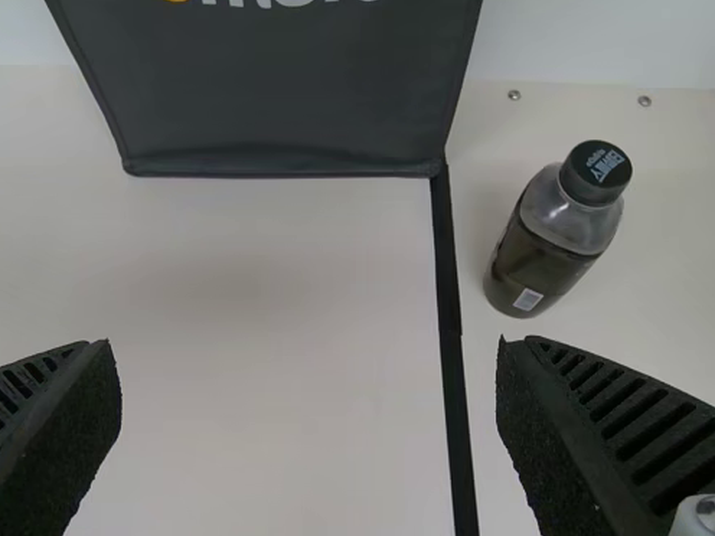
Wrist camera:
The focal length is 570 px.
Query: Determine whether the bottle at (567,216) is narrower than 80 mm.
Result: yes
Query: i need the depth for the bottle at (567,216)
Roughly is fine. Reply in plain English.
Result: In camera coordinates, the bottle at (567,216) has a depth of 361 mm.
